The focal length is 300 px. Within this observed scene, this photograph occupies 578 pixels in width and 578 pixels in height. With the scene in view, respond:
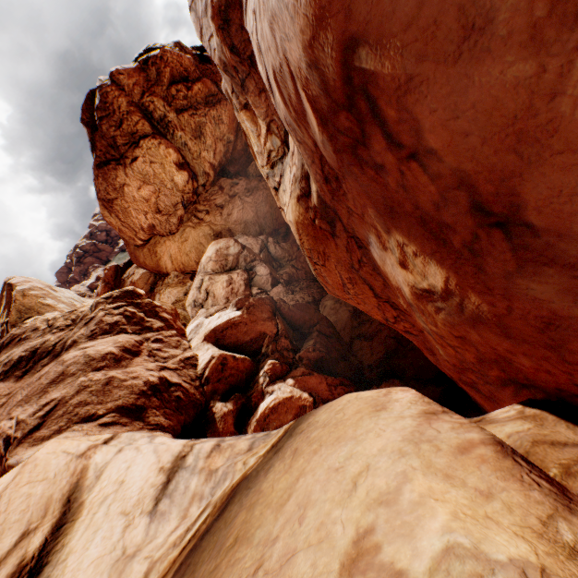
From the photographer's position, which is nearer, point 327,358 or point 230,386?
point 230,386

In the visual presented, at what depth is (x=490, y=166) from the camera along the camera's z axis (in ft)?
11.1

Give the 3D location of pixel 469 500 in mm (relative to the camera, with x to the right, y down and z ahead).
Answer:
(1013, 1190, 1648)

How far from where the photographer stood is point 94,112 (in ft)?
109

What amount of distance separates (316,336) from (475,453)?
849 inches

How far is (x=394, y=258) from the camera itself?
7147 millimetres

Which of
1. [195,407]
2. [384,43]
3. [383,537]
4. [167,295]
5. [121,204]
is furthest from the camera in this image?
[167,295]

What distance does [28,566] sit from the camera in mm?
3394

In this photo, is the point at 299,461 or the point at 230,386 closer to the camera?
the point at 299,461

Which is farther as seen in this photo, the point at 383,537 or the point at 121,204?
the point at 121,204

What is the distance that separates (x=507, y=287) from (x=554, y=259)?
834 mm

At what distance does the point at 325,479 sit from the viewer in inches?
87.6

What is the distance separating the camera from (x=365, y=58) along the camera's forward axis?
11.5ft

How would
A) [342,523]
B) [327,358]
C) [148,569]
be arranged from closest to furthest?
[342,523] → [148,569] → [327,358]

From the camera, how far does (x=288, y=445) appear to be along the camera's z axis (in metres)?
3.19

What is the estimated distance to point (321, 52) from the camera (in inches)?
159

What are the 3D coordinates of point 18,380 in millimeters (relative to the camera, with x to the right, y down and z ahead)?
(-16396, 5584, 18021)

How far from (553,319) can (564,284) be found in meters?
0.65

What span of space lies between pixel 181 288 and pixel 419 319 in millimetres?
35102

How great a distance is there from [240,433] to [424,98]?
17240mm

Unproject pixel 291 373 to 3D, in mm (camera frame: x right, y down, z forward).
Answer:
(148, 5461, 19059)

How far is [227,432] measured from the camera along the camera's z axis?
16416mm

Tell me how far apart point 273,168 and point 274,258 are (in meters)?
22.0
